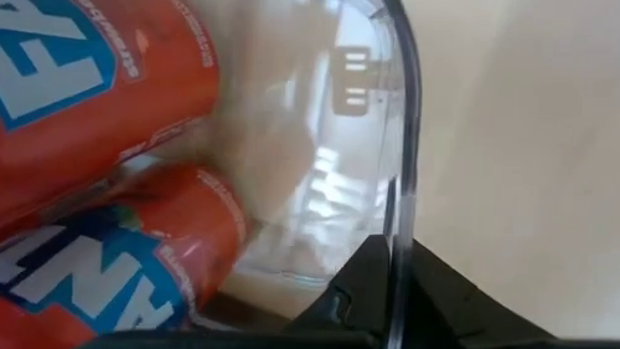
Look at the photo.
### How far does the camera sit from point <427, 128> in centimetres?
~17.5 cm

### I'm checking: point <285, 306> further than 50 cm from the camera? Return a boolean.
false

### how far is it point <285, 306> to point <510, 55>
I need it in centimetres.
~17.4 cm

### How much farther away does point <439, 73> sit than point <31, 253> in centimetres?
~4.0 cm

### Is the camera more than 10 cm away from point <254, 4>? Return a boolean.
true

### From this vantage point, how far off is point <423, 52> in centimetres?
~16.5 cm

